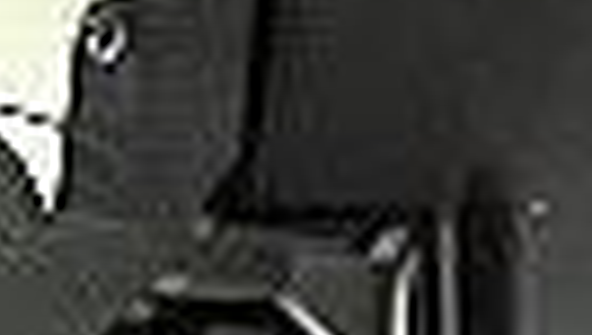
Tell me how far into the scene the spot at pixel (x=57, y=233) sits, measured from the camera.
0.288 m
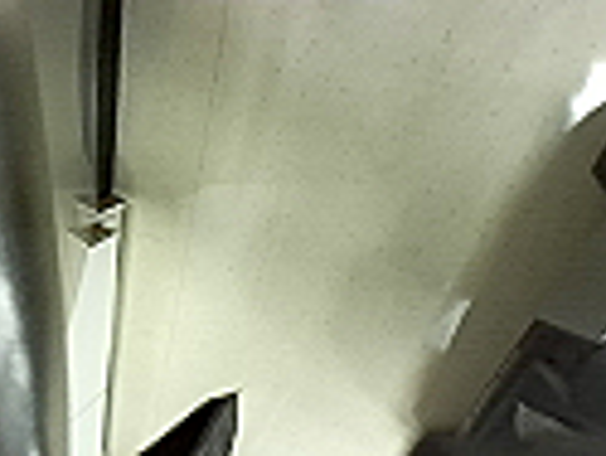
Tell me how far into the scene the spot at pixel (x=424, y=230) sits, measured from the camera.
0.686 m
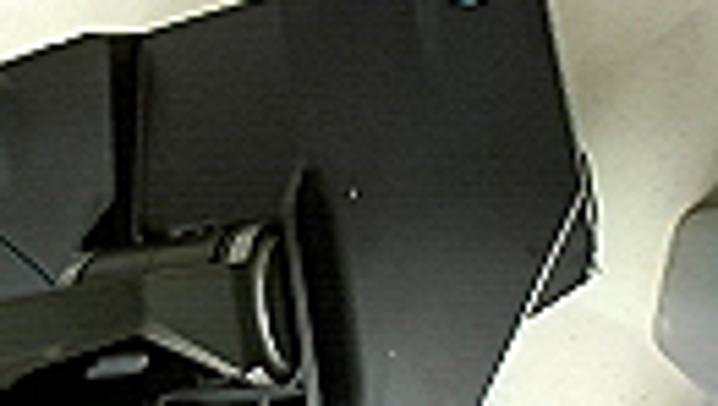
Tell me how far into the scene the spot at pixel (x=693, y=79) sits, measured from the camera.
0.608 m
